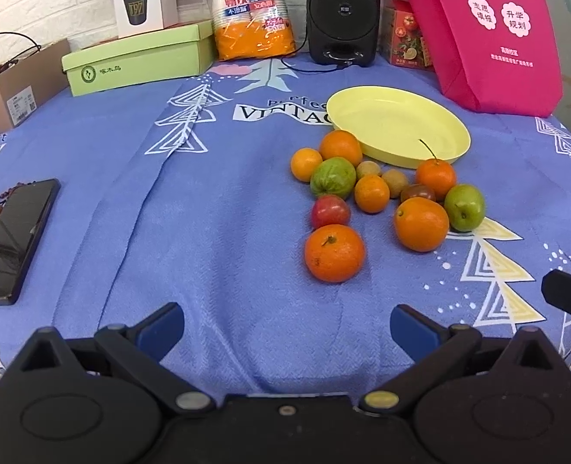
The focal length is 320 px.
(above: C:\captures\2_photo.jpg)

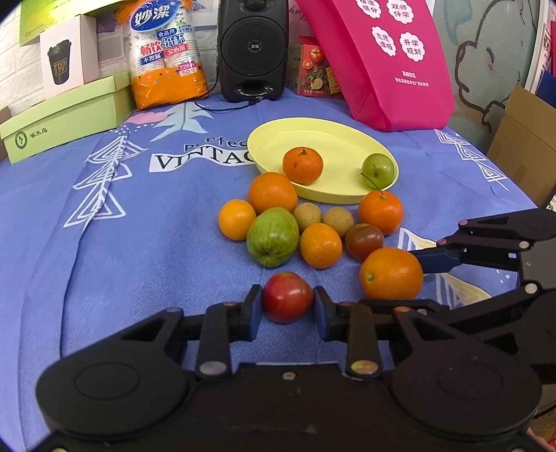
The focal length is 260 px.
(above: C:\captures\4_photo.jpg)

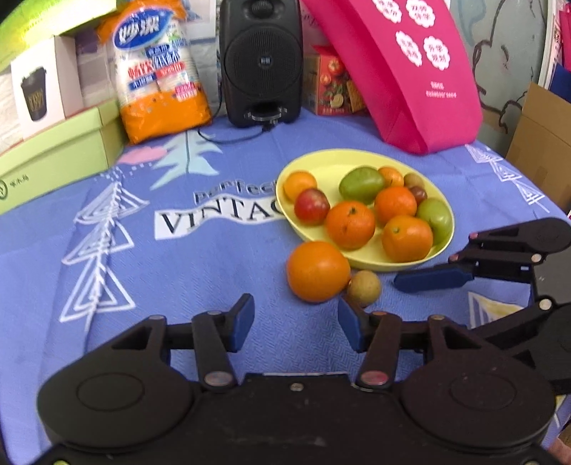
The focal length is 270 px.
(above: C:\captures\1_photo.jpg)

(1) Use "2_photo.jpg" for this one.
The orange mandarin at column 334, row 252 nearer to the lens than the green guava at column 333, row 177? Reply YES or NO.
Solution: YES
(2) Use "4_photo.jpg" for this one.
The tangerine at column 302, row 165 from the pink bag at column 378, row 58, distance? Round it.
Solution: 0.33 m
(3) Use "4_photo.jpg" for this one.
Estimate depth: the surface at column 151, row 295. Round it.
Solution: 0.17 m
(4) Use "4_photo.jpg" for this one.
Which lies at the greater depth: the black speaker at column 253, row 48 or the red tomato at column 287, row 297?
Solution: the black speaker
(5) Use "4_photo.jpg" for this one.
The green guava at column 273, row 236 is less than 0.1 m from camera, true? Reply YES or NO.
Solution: NO
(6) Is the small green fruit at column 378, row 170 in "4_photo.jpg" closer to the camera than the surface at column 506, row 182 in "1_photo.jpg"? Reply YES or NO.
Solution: YES
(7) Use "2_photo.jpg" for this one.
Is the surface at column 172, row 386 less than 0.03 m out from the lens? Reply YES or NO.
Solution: NO
